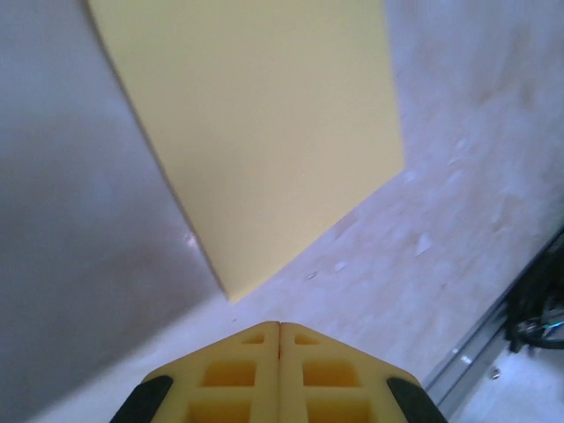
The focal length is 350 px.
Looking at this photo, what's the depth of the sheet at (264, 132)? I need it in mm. Maybe 107mm.
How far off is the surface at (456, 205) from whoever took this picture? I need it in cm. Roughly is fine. Approximately 20cm.
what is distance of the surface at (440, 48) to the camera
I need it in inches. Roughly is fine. It's about 6in away.
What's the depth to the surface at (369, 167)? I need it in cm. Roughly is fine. Somewhere near 14cm.
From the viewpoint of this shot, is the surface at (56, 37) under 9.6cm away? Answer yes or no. yes
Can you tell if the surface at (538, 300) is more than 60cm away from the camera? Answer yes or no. no
